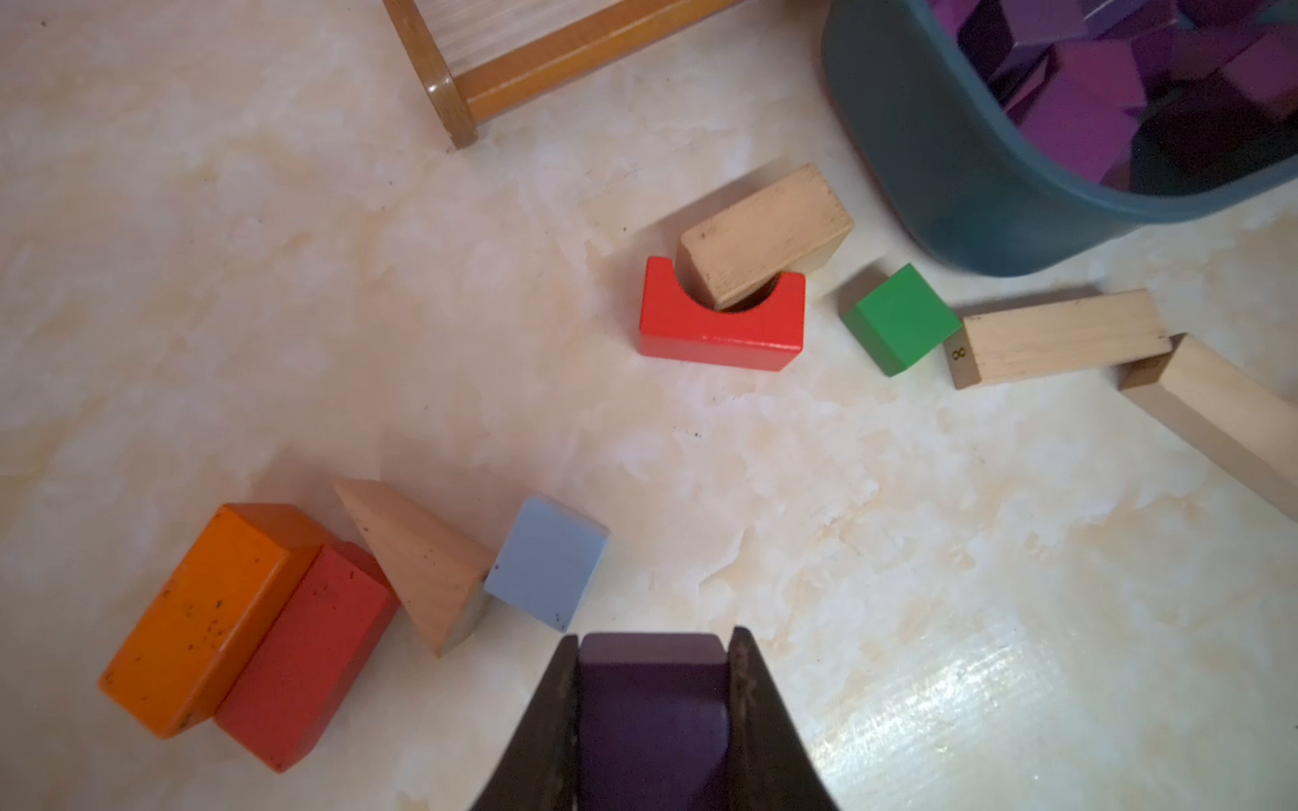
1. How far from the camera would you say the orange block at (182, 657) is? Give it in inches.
5.5 inches
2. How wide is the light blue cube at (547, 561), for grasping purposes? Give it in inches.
1.1 inches
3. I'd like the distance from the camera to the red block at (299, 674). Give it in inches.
5.8 inches
